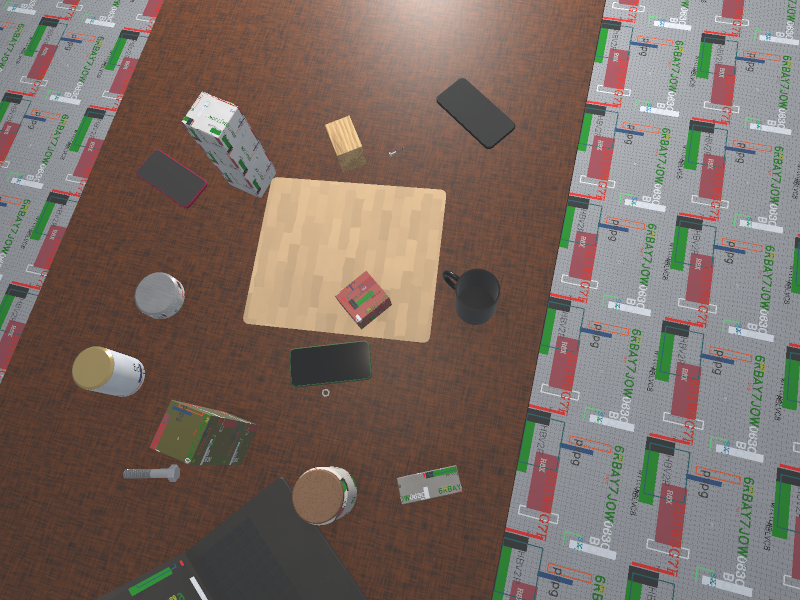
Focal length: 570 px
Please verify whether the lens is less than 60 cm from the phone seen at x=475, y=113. No
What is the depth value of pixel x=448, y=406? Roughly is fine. Somewhere near 100 cm.
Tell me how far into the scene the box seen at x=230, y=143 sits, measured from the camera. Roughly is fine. Roughly 97 cm.
